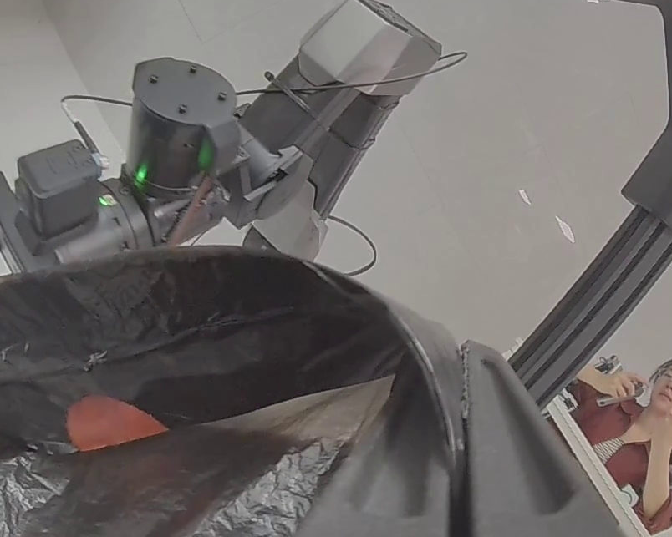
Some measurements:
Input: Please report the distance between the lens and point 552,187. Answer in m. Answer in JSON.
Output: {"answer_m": 1.35}
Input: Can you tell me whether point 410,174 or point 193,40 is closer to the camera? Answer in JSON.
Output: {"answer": "point 193,40"}
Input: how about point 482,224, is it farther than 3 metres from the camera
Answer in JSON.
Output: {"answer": false}
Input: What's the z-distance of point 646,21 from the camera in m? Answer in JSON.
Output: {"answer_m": 1.04}
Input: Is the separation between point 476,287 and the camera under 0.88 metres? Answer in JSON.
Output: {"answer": false}
